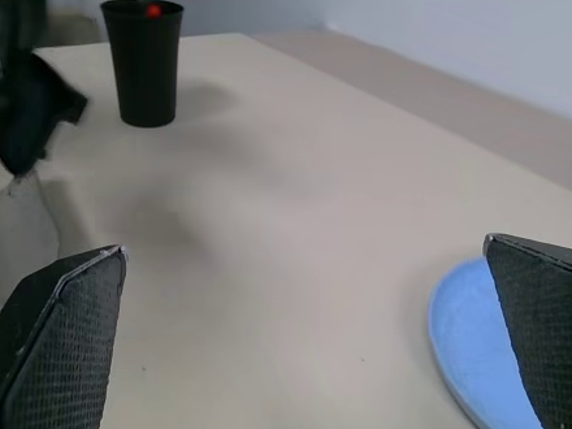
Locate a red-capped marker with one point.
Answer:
(151, 9)

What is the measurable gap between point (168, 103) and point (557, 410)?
513mm

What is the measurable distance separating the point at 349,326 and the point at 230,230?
123 millimetres

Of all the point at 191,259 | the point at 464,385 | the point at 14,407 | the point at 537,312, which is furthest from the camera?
the point at 191,259

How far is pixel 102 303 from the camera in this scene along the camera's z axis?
0.084 m

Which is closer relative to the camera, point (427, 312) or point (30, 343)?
point (30, 343)

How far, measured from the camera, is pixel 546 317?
0.082 metres

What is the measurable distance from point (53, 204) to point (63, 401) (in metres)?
0.365

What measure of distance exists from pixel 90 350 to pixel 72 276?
1.2 cm

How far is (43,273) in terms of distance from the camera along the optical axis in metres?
0.075

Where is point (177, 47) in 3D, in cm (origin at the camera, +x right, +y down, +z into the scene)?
(-11.0, -17.0, 52.3)

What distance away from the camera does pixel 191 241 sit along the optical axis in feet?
1.239

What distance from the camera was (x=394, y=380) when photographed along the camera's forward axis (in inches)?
11.38

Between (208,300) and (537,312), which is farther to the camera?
(208,300)

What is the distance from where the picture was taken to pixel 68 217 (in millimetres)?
385

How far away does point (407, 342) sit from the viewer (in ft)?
1.033

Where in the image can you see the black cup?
(142, 59)

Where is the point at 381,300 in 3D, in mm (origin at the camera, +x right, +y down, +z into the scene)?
(63, 58, 344)

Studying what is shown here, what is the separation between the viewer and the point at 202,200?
42.5 centimetres
